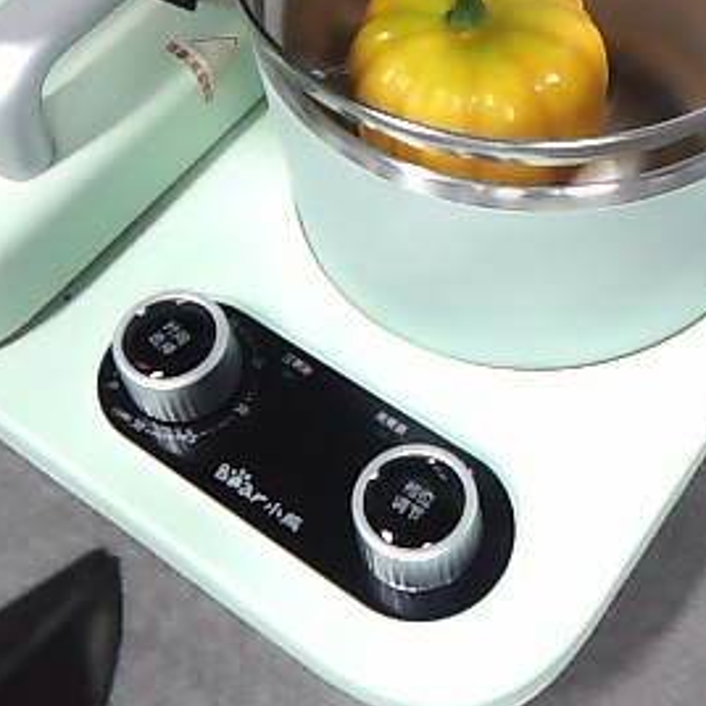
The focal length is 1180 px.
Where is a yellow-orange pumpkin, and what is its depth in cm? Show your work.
Pixel: (480, 43)
Edges: (354, 44), (601, 44)
Apparent span = 601 − 354 = 247 px
Physical span ≈ 7.4 cm
Distance = focal length × physical span ÷ apparent span = 1180 × 7.4 ÷ 247 = 35.4 cm
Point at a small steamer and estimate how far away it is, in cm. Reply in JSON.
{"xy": [543, 270], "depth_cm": 30.2}
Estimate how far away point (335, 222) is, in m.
0.328
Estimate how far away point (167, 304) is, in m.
0.340
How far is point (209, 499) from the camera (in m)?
0.327
